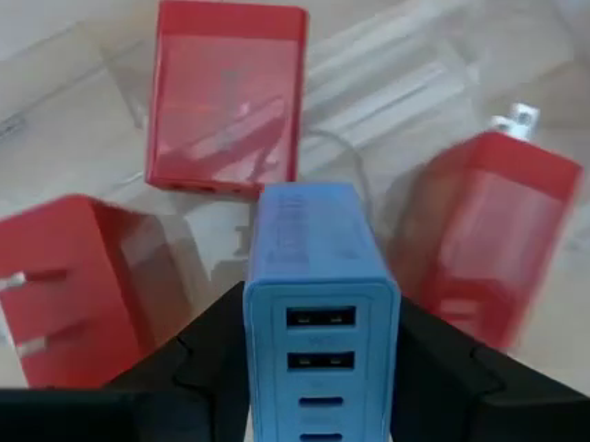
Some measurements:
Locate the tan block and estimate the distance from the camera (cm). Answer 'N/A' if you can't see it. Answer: N/A
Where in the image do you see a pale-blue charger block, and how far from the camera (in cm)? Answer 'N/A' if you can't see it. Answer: <317, 302>, 7.5cm
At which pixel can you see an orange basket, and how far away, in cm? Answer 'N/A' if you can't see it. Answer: N/A
